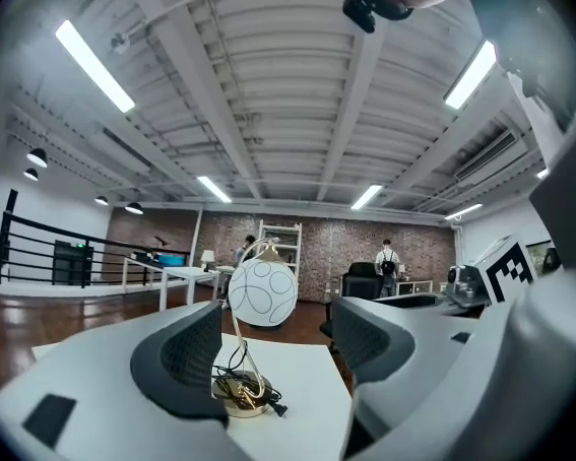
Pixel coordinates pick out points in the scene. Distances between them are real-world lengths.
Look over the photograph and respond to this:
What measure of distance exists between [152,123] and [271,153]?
2194 millimetres

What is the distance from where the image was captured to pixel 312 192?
413.6cm

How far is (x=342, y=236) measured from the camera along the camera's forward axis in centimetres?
432.6

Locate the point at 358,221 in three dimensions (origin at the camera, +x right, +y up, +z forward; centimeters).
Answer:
(209.3, 24.5, 439.7)

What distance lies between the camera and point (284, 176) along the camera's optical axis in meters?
3.479

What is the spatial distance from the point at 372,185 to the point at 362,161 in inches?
25.48

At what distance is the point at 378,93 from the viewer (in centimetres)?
132.1

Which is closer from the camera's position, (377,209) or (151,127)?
(151,127)

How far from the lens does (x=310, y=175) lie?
3.371m

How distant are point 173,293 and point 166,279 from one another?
1.416 m

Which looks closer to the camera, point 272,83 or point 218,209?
point 272,83

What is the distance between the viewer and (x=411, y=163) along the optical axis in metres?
2.482

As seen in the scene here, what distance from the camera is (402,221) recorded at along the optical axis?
4.301 metres

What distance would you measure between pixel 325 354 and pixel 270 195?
14.321 feet

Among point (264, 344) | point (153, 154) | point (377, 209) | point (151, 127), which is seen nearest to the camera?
point (264, 344)

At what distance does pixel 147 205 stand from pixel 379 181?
759.3 cm

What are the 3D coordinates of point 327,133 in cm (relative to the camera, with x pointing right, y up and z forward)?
(63.2, 149.2, 210.1)

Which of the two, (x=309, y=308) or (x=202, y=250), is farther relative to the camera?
(x=202, y=250)

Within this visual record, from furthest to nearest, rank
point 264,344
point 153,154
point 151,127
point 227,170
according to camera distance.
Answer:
point 227,170
point 153,154
point 151,127
point 264,344

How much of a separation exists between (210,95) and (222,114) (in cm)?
33.4

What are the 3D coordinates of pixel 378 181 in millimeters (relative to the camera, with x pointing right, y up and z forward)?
(2176, 1155, 3315)

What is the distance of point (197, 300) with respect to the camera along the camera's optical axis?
9.586 ft

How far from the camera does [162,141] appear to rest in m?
2.113
